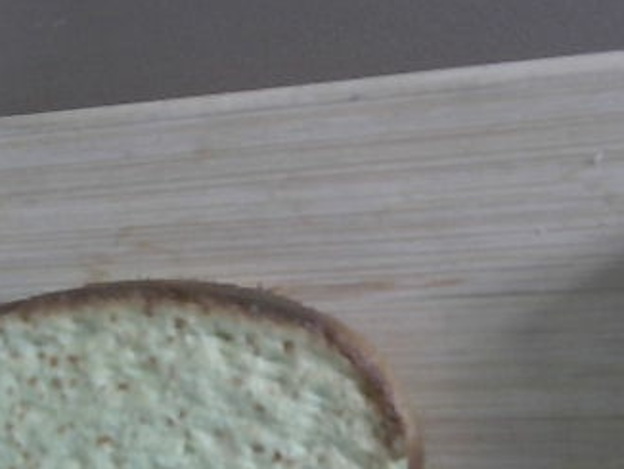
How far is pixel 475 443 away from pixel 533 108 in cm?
6.2

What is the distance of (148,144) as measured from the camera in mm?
175

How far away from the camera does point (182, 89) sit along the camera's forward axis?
7.49 inches

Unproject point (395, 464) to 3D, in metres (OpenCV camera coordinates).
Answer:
(0.014, 0.038, 0.149)

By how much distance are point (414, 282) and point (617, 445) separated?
4.6cm

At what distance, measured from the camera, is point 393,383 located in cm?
15.2

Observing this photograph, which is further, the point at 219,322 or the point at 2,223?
the point at 2,223

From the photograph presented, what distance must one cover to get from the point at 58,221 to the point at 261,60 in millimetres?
54

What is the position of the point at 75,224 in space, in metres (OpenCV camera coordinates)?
(-0.048, -0.002, 0.178)

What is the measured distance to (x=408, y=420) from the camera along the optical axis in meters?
0.151

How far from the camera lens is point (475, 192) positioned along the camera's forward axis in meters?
0.163

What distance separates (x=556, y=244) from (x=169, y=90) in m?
0.087

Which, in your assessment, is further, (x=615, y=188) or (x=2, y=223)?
(x=2, y=223)

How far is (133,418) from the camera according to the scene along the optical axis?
0.157 metres

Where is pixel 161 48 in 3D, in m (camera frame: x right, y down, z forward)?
(-0.033, -0.040, 0.191)

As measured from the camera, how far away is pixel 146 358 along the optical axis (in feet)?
0.514

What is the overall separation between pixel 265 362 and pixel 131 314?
0.026m

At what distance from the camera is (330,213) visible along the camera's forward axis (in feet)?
0.552

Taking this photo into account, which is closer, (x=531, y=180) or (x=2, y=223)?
(x=531, y=180)

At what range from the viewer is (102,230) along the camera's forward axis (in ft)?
0.582

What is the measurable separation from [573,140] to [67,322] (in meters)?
0.097
